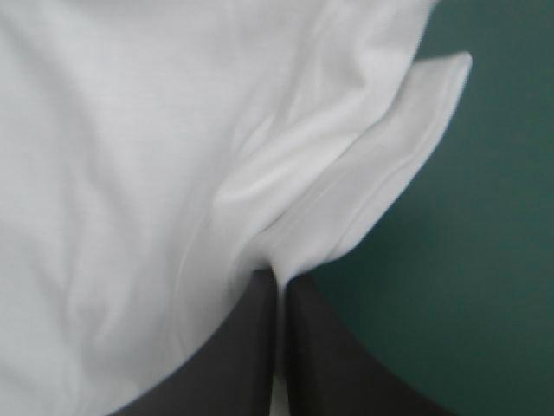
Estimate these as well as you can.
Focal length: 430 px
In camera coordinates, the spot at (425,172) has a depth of 0.19 m.
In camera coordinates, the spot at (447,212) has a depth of 0.19 m.
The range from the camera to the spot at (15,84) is 0.21 m.
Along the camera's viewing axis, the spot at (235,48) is 0.20 m out.
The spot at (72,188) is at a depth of 0.21 m.
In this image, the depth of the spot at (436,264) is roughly 0.19 m.
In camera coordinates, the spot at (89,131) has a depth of 0.21 m.
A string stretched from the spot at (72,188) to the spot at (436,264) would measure 0.18 m.
